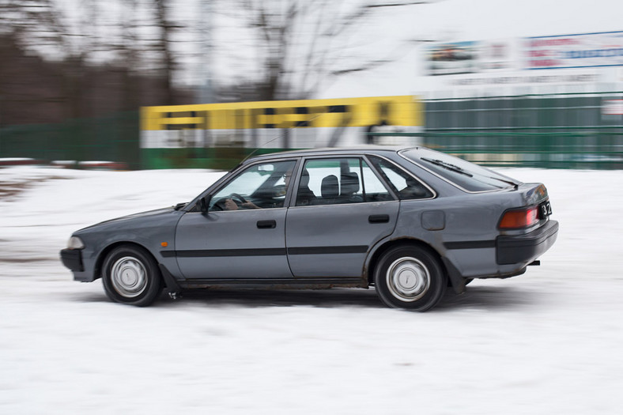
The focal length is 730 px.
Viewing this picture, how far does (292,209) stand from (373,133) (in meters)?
12.7

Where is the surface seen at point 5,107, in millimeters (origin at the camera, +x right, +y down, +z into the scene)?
(-11772, -3868, 28141)

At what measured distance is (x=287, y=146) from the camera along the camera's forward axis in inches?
796

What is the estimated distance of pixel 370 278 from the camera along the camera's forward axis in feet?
20.0

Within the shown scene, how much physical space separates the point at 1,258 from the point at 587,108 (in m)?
15.3

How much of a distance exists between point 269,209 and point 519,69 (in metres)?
18.6

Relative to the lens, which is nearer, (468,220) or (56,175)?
(468,220)

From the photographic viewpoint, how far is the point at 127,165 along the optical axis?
22938mm

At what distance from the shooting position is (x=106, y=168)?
76.5ft

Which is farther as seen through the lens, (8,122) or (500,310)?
(8,122)

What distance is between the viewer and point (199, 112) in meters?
21.4

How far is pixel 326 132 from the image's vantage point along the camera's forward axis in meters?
19.5

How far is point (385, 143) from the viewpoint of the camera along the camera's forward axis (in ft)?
60.7

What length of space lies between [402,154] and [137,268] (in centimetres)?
261

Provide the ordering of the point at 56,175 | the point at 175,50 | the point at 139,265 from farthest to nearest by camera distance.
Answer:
the point at 175,50 → the point at 56,175 → the point at 139,265

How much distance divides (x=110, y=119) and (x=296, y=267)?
18986 mm

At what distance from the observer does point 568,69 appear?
22.3 m

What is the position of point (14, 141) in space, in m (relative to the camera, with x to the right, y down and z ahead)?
(-10.34, -2.29, 25.44)

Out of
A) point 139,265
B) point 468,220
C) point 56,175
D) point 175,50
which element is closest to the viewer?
point 468,220

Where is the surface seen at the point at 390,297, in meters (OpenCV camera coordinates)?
(0.65, 0.74, 6.00)

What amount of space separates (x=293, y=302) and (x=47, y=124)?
67.0 feet

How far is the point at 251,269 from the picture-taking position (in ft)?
20.8

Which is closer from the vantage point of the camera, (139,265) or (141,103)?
(139,265)
